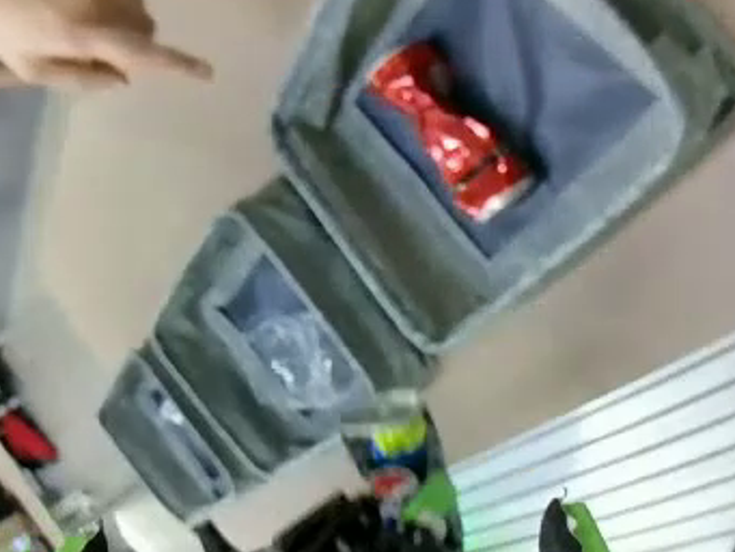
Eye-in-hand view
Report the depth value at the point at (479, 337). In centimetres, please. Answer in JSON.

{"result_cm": 63.4}

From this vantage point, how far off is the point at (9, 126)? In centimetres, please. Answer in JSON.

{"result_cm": 332.4}

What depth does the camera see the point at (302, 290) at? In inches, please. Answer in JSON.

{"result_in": 25.1}

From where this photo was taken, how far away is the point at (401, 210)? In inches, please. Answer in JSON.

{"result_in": 23.9}

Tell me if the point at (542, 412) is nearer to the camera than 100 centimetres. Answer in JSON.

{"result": true}

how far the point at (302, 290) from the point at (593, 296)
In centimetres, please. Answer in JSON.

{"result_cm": 23.2}

